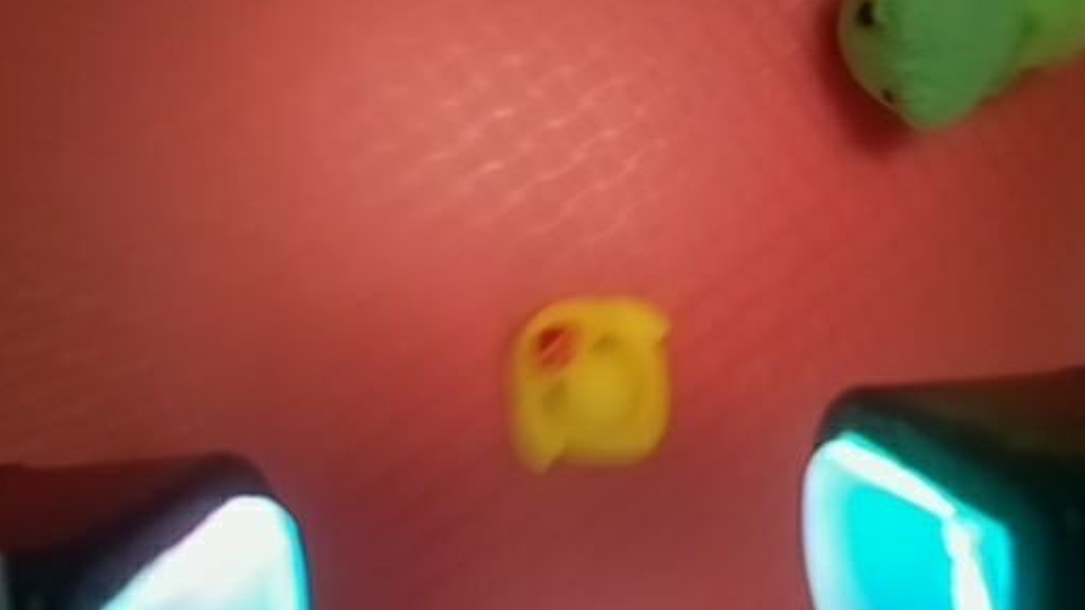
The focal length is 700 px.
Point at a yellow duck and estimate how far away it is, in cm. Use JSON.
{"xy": [589, 383], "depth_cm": 14.3}
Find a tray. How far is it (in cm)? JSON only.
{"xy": [343, 115], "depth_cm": 14.1}
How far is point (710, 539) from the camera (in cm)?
14.9
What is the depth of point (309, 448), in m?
0.14
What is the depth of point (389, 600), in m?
0.14
